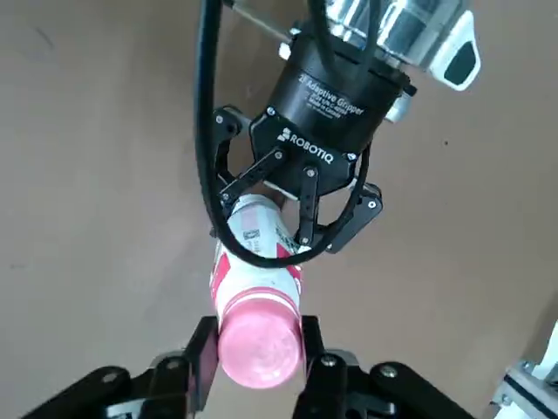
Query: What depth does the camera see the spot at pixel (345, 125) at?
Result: In camera coordinates, the spot at pixel (345, 125) has a depth of 0.17 metres.
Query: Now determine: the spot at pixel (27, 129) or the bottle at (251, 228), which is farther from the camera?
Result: Comparing the bottle at (251, 228) and the spot at pixel (27, 129), the more distant object is the spot at pixel (27, 129).
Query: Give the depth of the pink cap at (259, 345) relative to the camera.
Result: From where the picture was taken, the pink cap at (259, 345) is about 0.13 metres away.
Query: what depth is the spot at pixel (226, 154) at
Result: Seen from the camera, the spot at pixel (226, 154) lies at a depth of 0.23 metres.
